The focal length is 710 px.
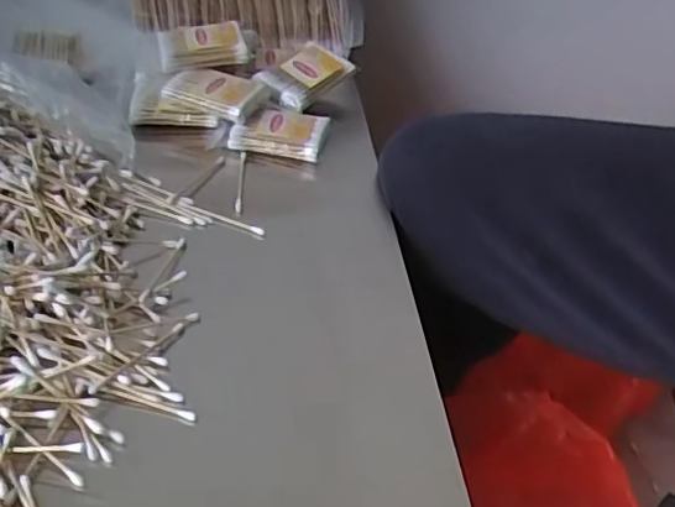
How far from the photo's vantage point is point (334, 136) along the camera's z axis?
578 mm

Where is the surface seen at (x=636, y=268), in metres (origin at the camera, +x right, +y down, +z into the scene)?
(0.180, 0.009, 0.428)

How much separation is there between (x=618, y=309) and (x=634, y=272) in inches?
0.99

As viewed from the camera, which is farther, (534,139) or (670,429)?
(670,429)

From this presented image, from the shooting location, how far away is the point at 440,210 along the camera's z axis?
49.3cm

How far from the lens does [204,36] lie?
23.82 inches

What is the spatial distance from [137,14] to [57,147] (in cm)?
22.2

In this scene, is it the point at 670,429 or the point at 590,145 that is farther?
the point at 670,429

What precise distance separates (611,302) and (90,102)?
15.50 inches

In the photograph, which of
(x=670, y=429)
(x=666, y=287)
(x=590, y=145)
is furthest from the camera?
(x=670, y=429)

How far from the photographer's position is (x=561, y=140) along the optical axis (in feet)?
1.56

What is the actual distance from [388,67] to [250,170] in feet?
0.86

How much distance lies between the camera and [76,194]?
47.2 centimetres

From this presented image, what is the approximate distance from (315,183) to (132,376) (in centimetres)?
23.6

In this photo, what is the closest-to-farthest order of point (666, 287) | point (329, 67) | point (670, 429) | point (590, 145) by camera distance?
point (666, 287), point (590, 145), point (329, 67), point (670, 429)

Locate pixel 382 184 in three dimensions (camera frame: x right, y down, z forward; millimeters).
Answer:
(34, -51, 530)

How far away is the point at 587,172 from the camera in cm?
45.4

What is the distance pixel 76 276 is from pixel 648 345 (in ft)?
1.14

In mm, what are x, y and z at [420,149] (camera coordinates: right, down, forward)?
(59, -73, 498)

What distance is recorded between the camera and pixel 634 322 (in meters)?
0.43

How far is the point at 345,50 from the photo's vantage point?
0.69 m

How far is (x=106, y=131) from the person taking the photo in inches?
20.71

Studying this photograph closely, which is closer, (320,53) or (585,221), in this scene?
(585,221)
